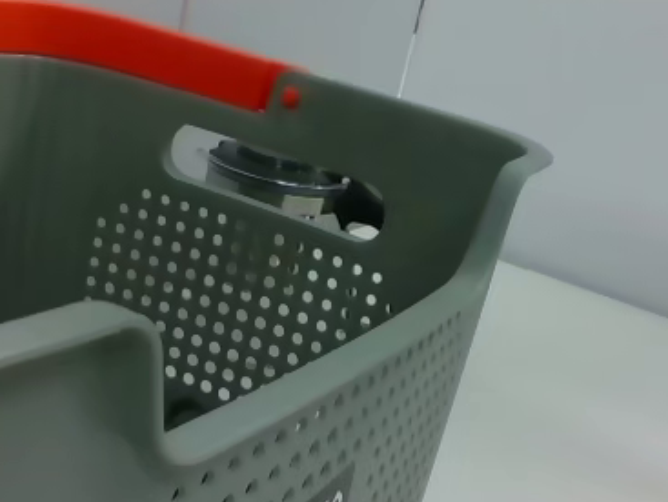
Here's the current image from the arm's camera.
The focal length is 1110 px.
the spot at (219, 453) distance to camera - 222 millimetres
the spot at (122, 271) camera depth - 522 millimetres
closer one (the spot at (556, 79), the spot at (219, 377)) - the spot at (219, 377)
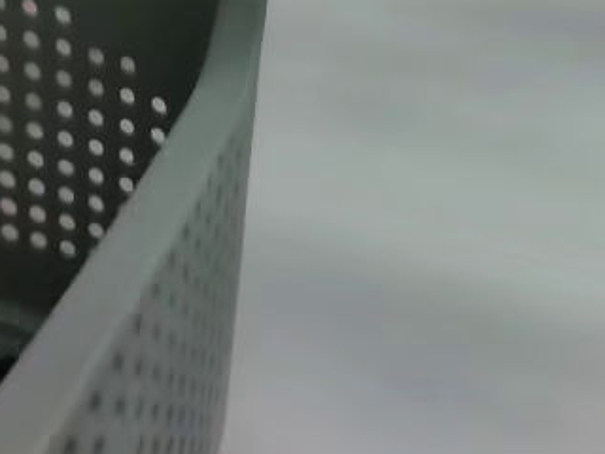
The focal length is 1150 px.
the spot at (537, 297) distance to camera - 430 millimetres
the spot at (292, 339) camera depth - 400 millimetres
closer one (the spot at (492, 152), the spot at (72, 261)) - the spot at (72, 261)
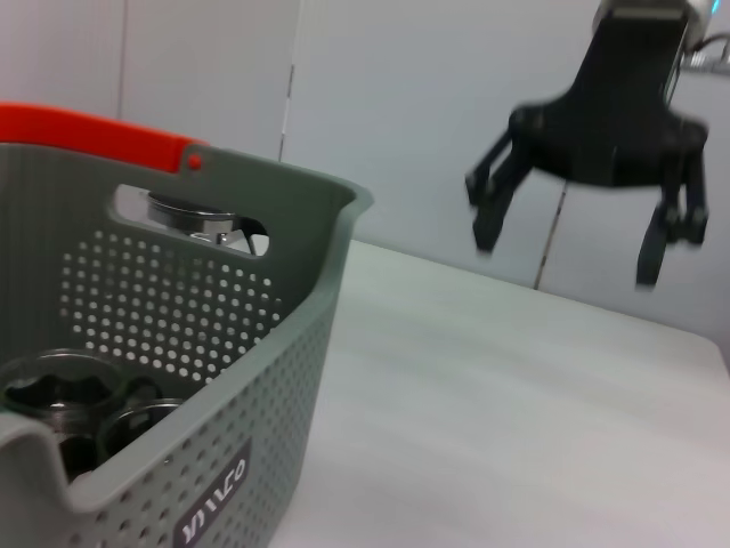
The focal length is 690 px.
the spot at (145, 138) distance to camera - 434 millimetres
the spot at (355, 402) camera depth - 547 millimetres
closer one (the spot at (84, 150), the spot at (82, 34)) - the spot at (84, 150)
